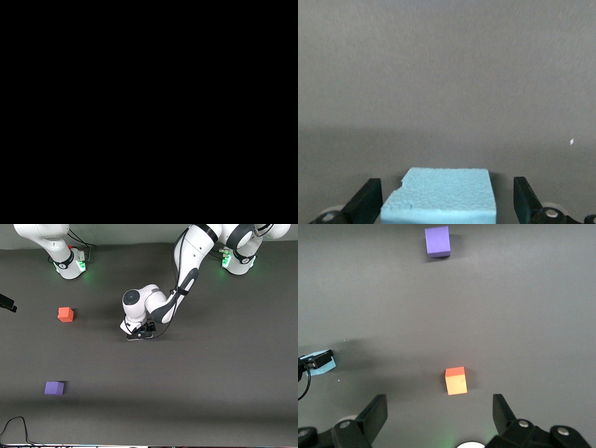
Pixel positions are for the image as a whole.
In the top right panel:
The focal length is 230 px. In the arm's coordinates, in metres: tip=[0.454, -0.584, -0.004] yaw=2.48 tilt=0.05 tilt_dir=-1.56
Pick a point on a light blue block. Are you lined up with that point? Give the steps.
Light blue block: pixel (443, 200)
Going straight down, the gripper lands at: (448, 192)
Gap right in the picture ≈ 0.001 m
Gap up in the picture ≈ 0.011 m, ignoring height (the point only appears below the landing spot because of the viewpoint)
Picture right, in the arm's axes = (cos(yaw), sin(yaw)) = (cos(2.48), sin(2.48)) = (-0.789, 0.614)
Picture up, in the arm's axes = (-sin(yaw), cos(yaw)) = (-0.614, -0.789)
Move = gap right * picture right + gap up * picture up = 0.001 * (-0.789, 0.614) + 0.011 * (-0.614, -0.789) = (-0.008, -0.008) m
Target = tip + move = (0.454, -0.584) + (-0.008, -0.008) = (0.446, -0.592) m
Length of the move = sqrt((-0.008)^2 + (-0.008)^2) = 0.011 m
Lined up (within 0.02 m)? 0.011 < 0.02, so yes
